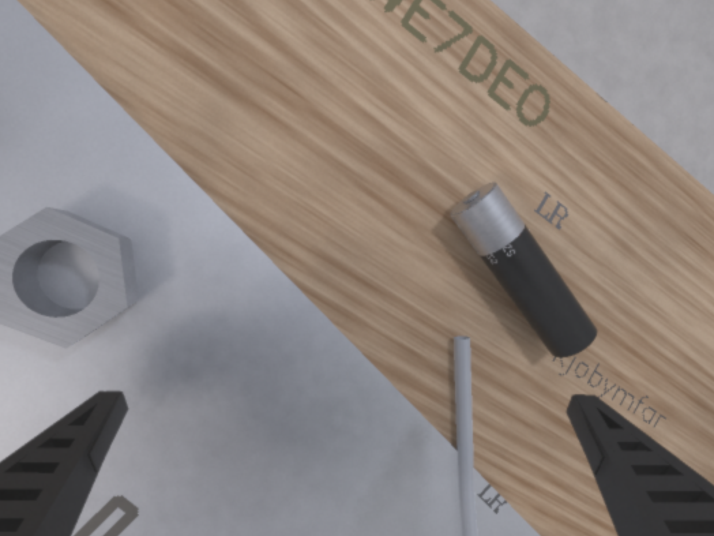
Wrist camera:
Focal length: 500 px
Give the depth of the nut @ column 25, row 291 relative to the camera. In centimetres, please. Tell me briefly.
It's roughly 13.5 cm from the lens.
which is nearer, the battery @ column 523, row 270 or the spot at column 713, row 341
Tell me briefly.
Looks like the battery @ column 523, row 270.
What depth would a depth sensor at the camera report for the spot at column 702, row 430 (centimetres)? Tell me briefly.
Roughly 20.9 cm from the viewpoint.
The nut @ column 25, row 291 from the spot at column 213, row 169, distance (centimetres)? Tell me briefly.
About 6.2 cm.
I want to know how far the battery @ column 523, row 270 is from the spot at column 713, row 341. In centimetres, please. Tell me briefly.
My estimate is 10.7 cm.
